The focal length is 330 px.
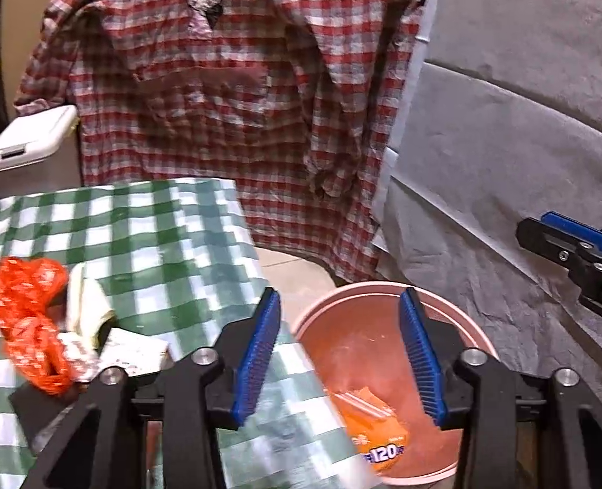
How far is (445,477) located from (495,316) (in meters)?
0.23

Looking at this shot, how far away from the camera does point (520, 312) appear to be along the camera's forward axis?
328mm

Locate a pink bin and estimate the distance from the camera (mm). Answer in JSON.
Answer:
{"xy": [341, 308], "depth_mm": 390}

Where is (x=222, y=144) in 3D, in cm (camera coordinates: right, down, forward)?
(-17.7, -21.5, 68.1)

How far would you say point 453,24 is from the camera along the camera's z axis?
0.33 m

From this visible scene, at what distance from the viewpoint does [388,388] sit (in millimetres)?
480

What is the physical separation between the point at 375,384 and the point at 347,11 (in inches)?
23.59

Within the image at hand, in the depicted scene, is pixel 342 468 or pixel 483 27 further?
pixel 483 27

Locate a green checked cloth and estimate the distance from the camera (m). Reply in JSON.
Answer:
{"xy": [146, 239], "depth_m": 0.354}

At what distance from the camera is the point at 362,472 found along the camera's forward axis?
0.651 feet

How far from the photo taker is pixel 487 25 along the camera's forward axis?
28.2cm

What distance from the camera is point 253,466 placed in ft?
0.65

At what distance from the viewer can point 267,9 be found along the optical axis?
0.46 meters

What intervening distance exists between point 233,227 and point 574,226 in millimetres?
355

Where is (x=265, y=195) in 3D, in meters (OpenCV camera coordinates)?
(-0.083, -0.112, 0.745)

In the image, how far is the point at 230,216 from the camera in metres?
0.41

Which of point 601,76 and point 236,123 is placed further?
point 236,123

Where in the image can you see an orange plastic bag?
[27,318]

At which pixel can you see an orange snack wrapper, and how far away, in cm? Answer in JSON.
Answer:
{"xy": [378, 429], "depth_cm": 42.7}

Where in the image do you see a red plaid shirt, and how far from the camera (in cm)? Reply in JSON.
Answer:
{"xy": [235, 81], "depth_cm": 56.1}

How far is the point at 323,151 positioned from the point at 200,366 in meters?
0.53

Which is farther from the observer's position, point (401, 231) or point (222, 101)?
point (222, 101)
